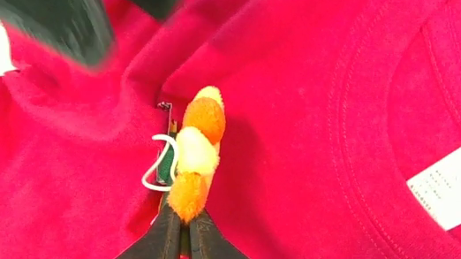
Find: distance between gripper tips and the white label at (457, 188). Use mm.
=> 110 millimetres
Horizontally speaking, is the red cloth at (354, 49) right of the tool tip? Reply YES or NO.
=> YES
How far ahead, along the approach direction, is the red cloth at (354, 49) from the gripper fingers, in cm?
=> 6.9 centimetres
